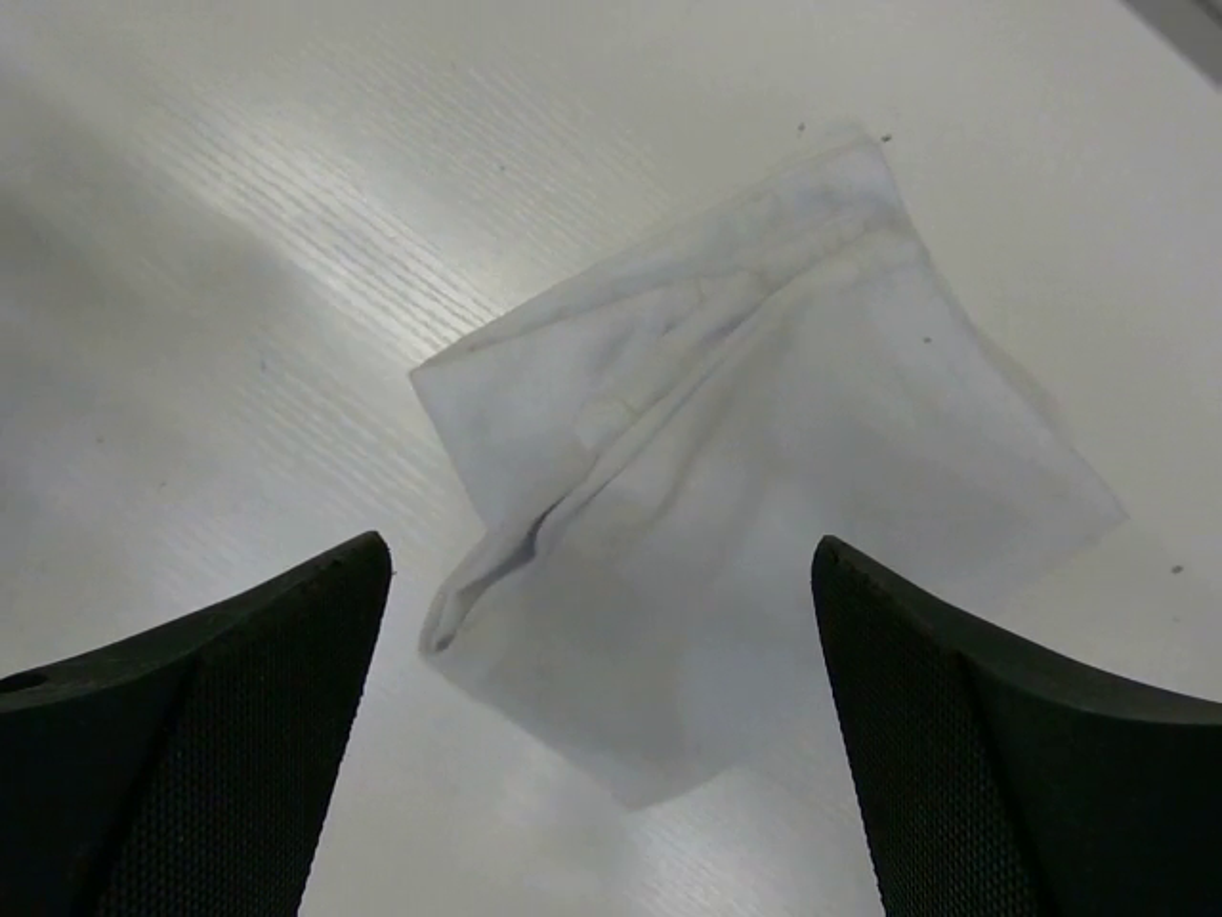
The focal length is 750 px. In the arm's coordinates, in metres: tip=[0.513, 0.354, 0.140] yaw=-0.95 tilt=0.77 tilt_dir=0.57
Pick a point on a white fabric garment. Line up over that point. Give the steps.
White fabric garment: at (766, 383)
Spot straight below the gripper: (597, 472)
Offset right in the image ~ 0.060 m
Offset up in the image ~ 0.033 m
Image right, in the arm's axes = (cos(yaw), sin(yaw)) = (cos(-0.95), sin(-0.95)) = (0.582, -0.813)
Image up, in the arm's axes = (-sin(yaw), cos(yaw)) = (0.813, 0.582)
Move = offset right * image right + offset up * image up = 0.060 * (0.582, -0.813) + 0.033 * (0.813, 0.582) = (0.062, -0.030) m
New position = tip + move = (0.513, 0.354) + (0.062, -0.030) = (0.575, 0.324) m
Distance to move = sqrt(0.062**2 + (-0.030)**2) = 0.069 m
Already lined up (within 0.02 m)? 0.069 >= 0.02, so no
